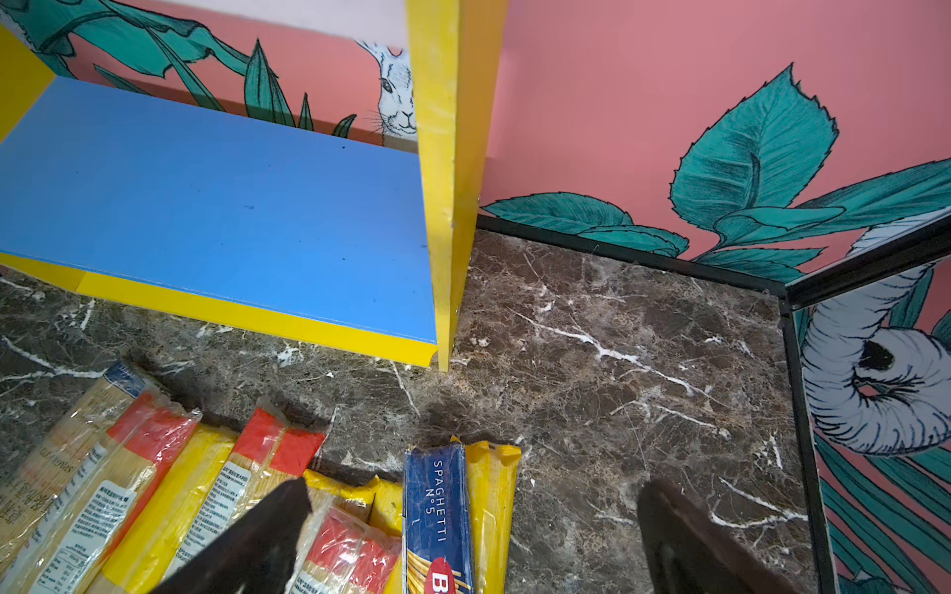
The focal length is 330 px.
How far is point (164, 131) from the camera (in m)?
0.37
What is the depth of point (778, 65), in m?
0.31
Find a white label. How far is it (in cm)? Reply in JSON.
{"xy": [209, 524], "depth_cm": 34.4}
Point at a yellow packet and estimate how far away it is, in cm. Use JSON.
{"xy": [133, 570], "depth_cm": 33.0}
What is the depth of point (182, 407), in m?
0.37
